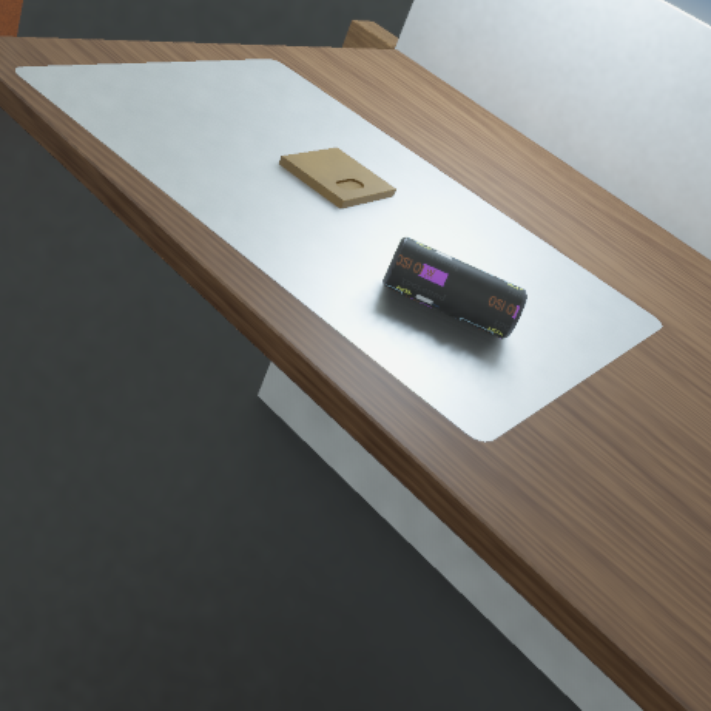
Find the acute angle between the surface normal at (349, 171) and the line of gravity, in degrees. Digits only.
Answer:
1
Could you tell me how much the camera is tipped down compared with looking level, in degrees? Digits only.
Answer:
32
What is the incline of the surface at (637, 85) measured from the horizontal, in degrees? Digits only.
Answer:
90
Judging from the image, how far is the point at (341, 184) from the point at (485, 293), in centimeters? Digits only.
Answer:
25.8
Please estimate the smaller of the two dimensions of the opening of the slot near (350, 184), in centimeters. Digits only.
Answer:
2.0
